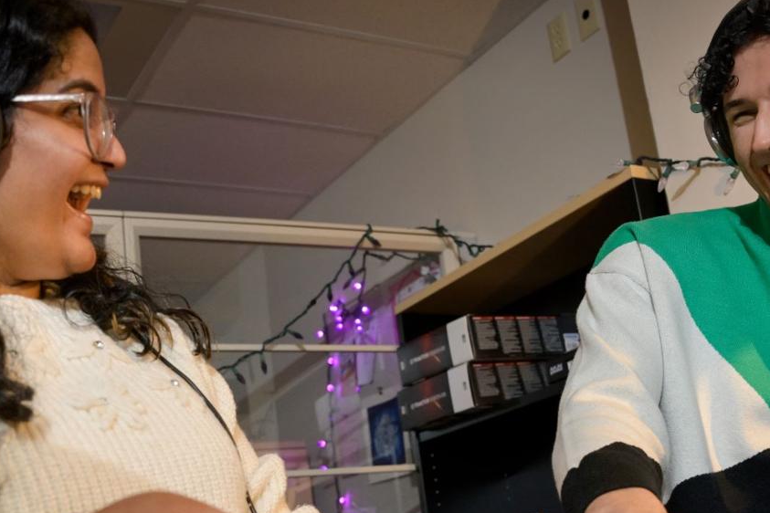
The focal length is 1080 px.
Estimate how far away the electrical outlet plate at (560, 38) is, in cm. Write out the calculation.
Endpoints: (554, 16), (563, 58)
True size: about 11.9 cm
Size in the image = sqrt((563 - 554)^2 + (58 - 16)^2) = 43 px
Distance from the camera = focal length * true size / size in the image = 1080 * 11.9 / 43 = 298.9 cm
